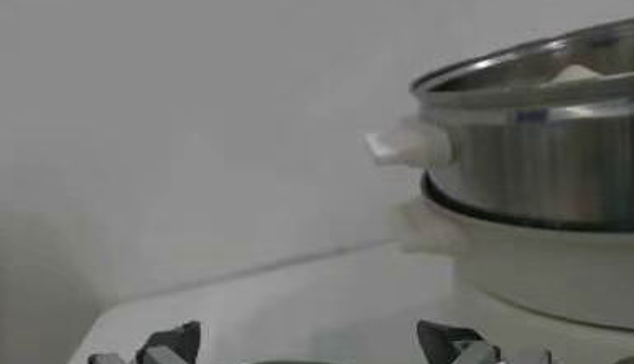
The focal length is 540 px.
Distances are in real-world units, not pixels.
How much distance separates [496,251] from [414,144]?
0.078 meters

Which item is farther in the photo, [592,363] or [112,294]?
[112,294]

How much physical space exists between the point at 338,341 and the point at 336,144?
0.262 meters

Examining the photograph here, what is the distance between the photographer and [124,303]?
2.293 ft

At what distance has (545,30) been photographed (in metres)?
0.657

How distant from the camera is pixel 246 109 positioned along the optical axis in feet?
2.150

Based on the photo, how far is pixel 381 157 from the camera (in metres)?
0.334

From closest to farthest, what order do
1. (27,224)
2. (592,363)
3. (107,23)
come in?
(592,363) < (107,23) < (27,224)

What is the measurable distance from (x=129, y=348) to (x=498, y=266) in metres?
0.411

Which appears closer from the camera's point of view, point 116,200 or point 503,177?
point 503,177

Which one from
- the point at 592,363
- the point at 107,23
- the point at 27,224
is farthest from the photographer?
the point at 27,224

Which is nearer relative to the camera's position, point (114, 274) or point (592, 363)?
point (592, 363)

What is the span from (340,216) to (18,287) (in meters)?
0.436

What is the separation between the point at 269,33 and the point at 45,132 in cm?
29.8

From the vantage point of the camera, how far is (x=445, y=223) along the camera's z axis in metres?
0.344

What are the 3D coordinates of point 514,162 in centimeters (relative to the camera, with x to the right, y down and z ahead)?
(10.1, -1.0, 28.5)

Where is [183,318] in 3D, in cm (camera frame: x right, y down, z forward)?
(-15.4, 15.7, 60.7)

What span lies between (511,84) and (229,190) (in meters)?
0.356

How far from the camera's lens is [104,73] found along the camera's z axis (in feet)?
2.075

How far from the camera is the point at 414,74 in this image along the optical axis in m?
0.660

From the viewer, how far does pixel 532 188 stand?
0.282m

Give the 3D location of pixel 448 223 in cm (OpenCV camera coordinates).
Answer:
(8.1, 2.6, 34.1)

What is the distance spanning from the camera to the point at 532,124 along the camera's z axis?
0.885 ft
